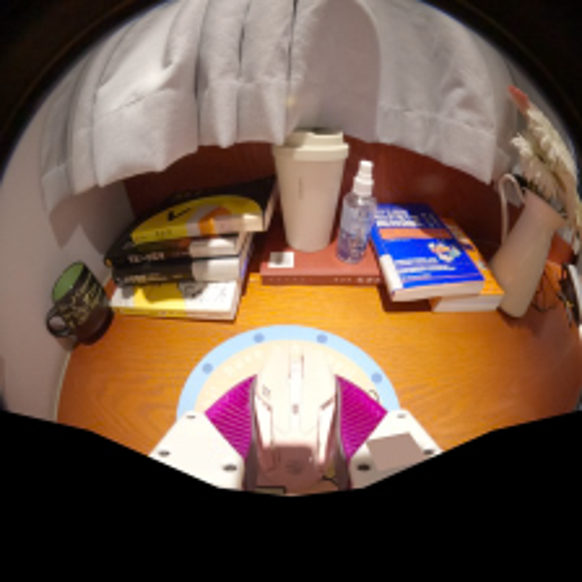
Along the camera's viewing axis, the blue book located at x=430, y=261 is 25.5 cm out.
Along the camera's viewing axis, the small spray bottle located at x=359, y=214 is 24.3 cm out.
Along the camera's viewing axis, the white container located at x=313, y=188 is 24.0 cm out.
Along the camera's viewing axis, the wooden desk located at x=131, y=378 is 20.7 cm out.
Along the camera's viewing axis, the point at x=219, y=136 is 15.2 cm out.
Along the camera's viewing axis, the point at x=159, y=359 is 22.8 cm out.
